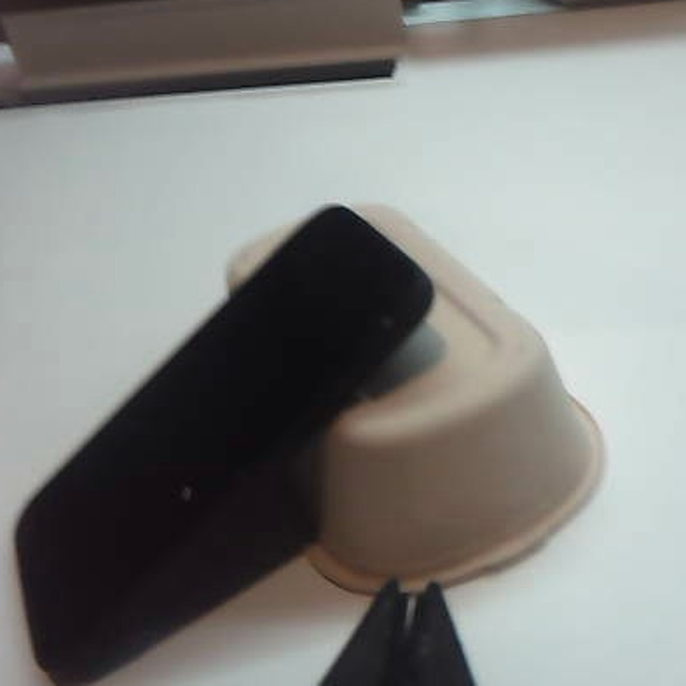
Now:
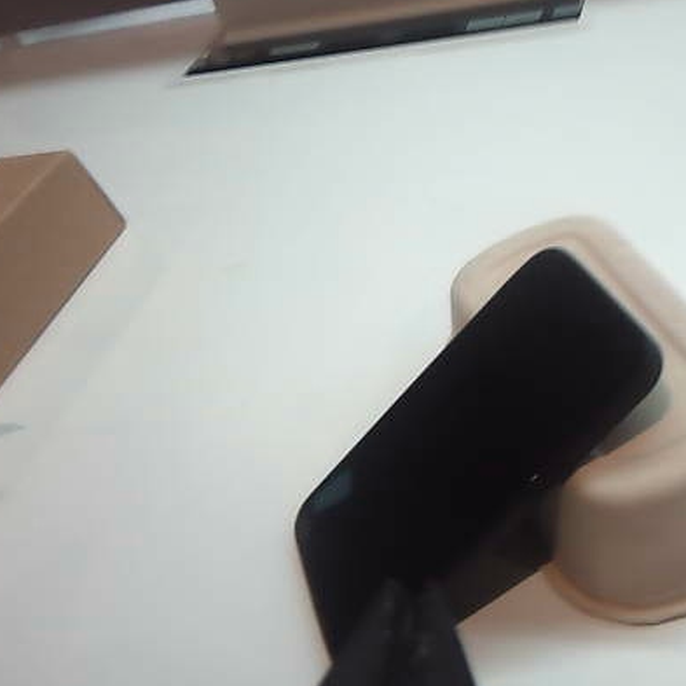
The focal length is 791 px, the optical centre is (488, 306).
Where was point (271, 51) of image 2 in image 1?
[70, 96]
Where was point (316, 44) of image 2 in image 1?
[121, 91]
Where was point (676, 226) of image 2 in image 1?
[473, 238]
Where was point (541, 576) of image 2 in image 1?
[304, 559]
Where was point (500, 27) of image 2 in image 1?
[315, 82]
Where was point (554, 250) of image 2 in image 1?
[335, 208]
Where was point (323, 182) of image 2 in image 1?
[108, 204]
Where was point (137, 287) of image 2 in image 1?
out of view
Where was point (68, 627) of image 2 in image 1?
out of view
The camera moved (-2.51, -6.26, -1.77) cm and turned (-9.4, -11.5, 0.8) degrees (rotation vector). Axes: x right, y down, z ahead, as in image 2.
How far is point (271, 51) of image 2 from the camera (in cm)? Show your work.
Same point in image 1: (70, 96)
Lens distortion: small
With the camera's turn undone = (70, 96) rotated by (9.4, 11.5, -0.8) degrees = (236, -22)
Disparity in y = -22 - 51 = -73 px
Pixels from centre = -22 - 306 = -328 px
Depth = (focal length * move down - pixels from centre * move ahead) / disparity = (791 * (-6.26) - (-328) * (-1.77)) / (-73) = (-4951.66 - 580.56) / (-73) = -5532.22 / (-73) = 75.8 cm
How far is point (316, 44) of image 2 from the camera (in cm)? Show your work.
Same point in image 1: (121, 91)
Lens distortion: small
With the camera's turn undone = (121, 91) rotated by (9.4, 11.5, -0.8) degrees = (281, -31)
Disparity in y = -31 - 44 = -75 px
Pixels from centre = -31 - 306 = -337 px
Depth = (focal length * move down - pixels from centre * move ahead) / disparity = (791 * (-6.26) - (-337) * (-1.77)) / (-75) = (-4951.66 - 596.49) / (-75) = -5548.15 / (-75) = 74.0 cm
